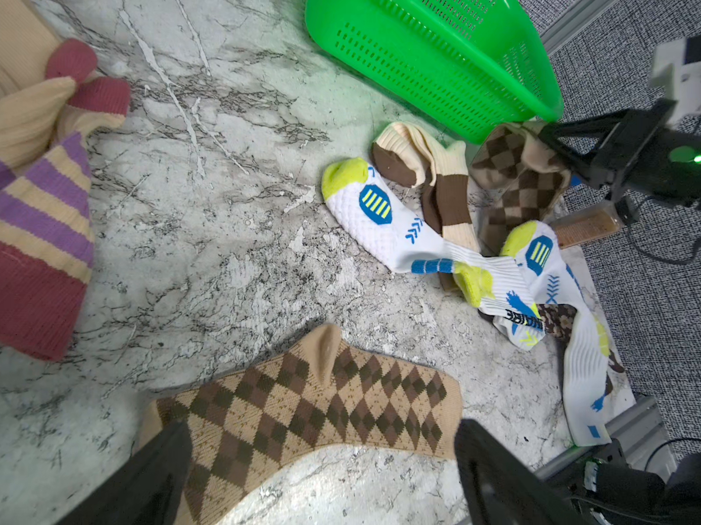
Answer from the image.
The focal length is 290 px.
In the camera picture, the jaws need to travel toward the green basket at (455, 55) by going up.
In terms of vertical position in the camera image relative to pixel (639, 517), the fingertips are further up.
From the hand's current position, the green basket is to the right.
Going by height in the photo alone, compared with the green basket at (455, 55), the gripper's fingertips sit lower.
